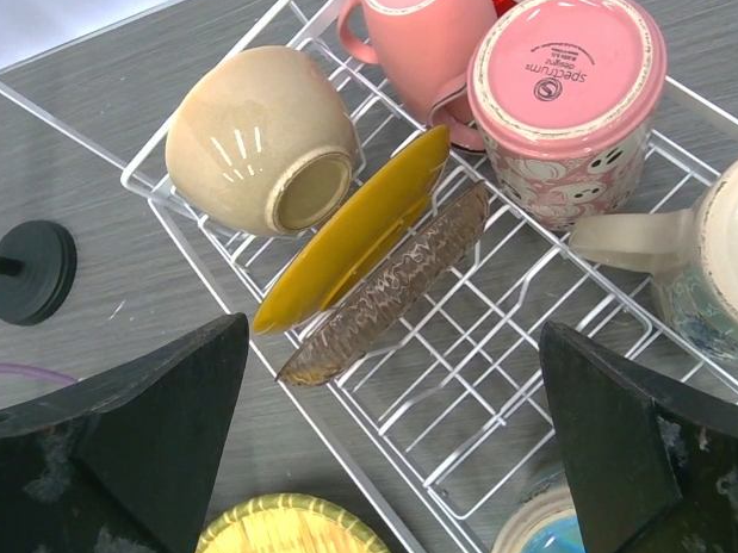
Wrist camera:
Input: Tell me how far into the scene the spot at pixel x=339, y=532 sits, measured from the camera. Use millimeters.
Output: approximately 336 mm
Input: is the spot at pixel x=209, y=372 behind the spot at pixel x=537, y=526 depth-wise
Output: no
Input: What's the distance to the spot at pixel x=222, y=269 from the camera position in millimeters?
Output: approximately 466 mm
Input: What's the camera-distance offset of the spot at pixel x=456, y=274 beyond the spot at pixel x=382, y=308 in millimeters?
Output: approximately 143 mm
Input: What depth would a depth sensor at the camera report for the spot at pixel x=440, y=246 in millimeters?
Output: approximately 225 mm
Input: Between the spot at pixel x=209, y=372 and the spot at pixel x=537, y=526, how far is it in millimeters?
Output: approximately 139 mm
